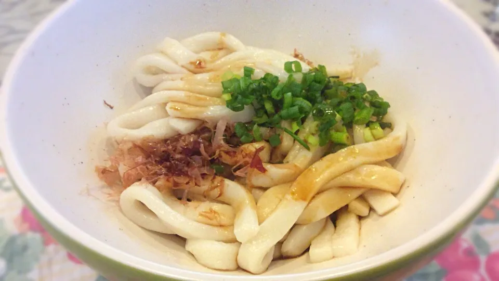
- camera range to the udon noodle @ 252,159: 25 cm
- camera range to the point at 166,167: 25 cm
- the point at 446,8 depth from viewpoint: 26 cm
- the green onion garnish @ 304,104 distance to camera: 26 cm
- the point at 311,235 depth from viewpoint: 24 cm
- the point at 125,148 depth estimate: 26 cm
